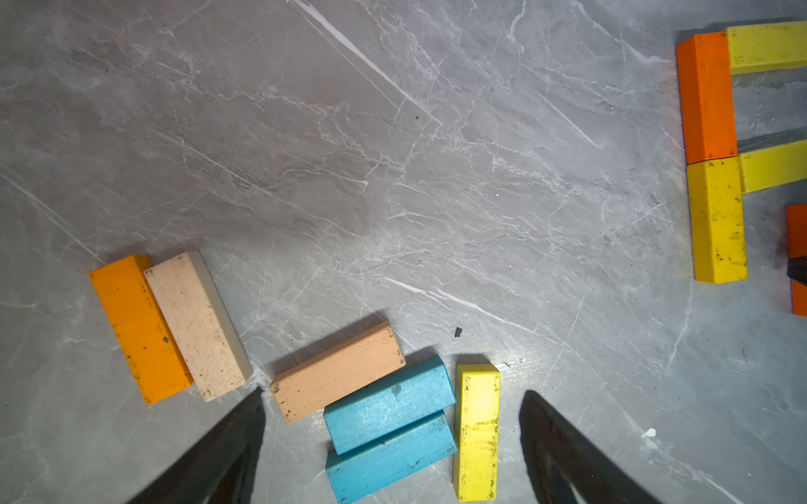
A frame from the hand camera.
What's the span of the orange block at (137, 327) along its longest direction?
Options: 8.7 centimetres | 15.1 centimetres
8.7 centimetres

So how long's the tan block at (336, 370)?
Options: 8.8 centimetres | 4.0 centimetres | 6.0 centimetres | 13.0 centimetres
8.8 centimetres

I'm wondering how far the pale block at (197, 323) is from the yellow block at (476, 432).
Options: 20.4 centimetres | 39.3 centimetres
20.4 centimetres

What's the grasp width for the tan block at (336, 370)?
Options: 3.2 centimetres | 1.8 centimetres
3.2 centimetres

